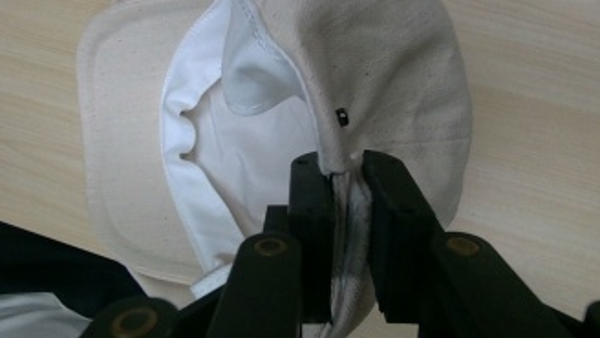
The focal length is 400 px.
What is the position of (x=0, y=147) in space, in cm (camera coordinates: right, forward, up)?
(-23.3, 31.3, 1.7)

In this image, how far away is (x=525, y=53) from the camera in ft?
0.718

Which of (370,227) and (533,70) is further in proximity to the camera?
(533,70)

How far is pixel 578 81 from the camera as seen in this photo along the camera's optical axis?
0.710 feet

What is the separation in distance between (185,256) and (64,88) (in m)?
0.153

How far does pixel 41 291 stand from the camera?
0.381 m

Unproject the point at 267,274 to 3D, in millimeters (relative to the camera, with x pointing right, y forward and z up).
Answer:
(-5, 65, -17)

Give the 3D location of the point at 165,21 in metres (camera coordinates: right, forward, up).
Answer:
(-0.081, 0.239, 0.090)

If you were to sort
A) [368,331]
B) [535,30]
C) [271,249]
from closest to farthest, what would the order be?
1. [271,249]
2. [535,30]
3. [368,331]

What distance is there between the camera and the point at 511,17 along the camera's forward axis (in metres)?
0.216

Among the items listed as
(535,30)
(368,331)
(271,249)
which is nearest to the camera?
(271,249)

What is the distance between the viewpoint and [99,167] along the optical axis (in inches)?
10.57

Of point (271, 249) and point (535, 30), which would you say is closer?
point (271, 249)

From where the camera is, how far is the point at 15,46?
29.2 cm

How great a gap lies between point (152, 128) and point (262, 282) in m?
0.213

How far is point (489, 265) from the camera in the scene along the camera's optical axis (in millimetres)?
66

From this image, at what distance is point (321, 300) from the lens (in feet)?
0.266

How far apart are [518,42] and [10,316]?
0.449 m

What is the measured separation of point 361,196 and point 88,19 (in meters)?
0.267

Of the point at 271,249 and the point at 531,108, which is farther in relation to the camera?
the point at 531,108

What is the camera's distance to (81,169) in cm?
30.1

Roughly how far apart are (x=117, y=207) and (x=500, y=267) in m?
0.259

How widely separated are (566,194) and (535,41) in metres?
0.092
